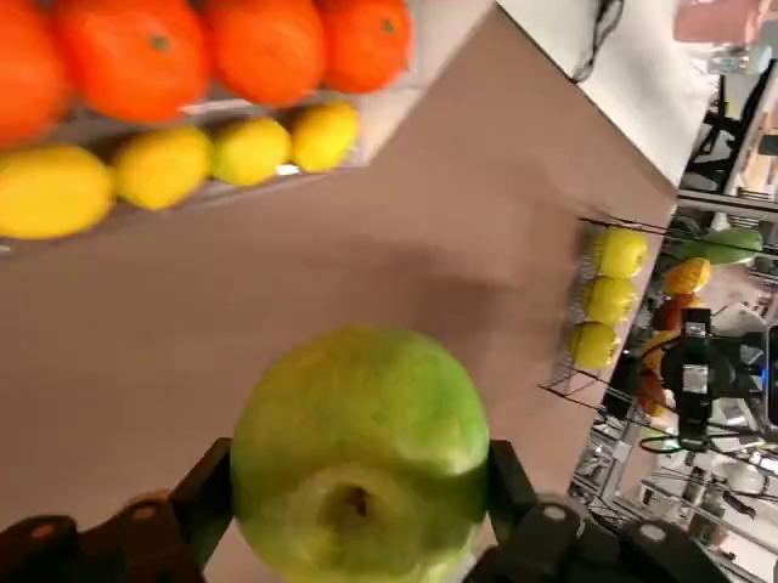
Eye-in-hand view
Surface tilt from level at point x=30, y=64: 30°
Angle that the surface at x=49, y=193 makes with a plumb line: 70°
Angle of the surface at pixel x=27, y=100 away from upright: 53°
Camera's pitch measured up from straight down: 48°
